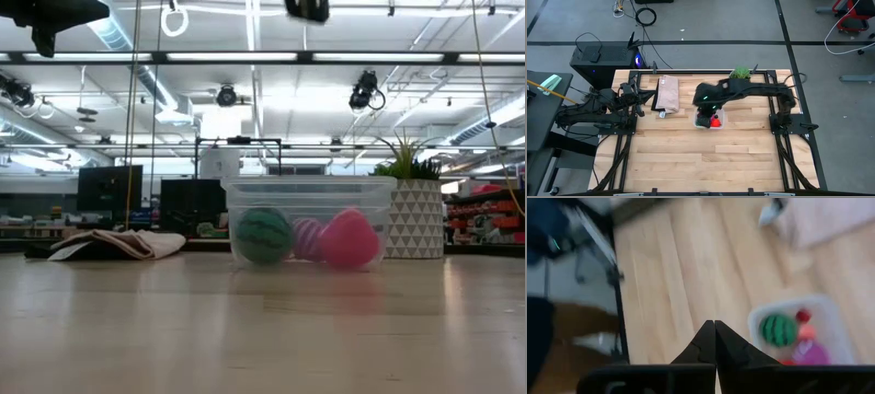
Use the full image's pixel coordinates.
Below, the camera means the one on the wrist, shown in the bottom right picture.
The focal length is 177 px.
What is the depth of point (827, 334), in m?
0.302
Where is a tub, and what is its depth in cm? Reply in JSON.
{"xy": [831, 333], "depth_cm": 30.1}
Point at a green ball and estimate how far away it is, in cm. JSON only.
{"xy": [778, 330], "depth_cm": 27.7}
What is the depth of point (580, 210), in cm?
43.6
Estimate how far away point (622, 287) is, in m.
0.484
